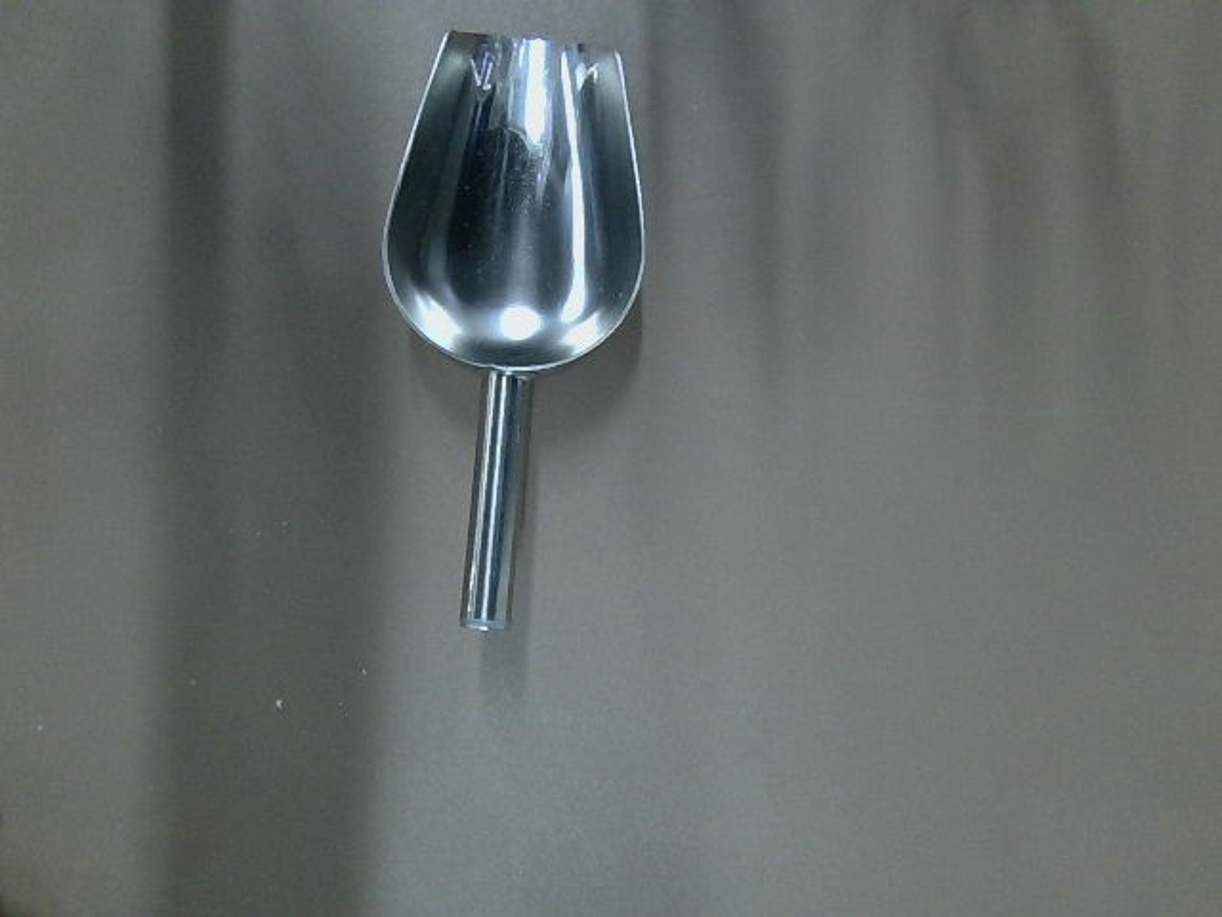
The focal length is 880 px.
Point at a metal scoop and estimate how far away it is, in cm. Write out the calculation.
Location: (516, 230)
Edge pixels: (483, 629), (531, 39)
Size in pixels = sqrt((531 - 483)**2 + (629 - 39)**2) = 592 px
Physical size ~ 23.4 cm
Depth = focal length * physical size / size in pixels = 880 * 23.4 / 592 = 34.8 cm
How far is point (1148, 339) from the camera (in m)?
0.387
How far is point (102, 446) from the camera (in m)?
0.361
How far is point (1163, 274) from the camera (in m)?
0.387
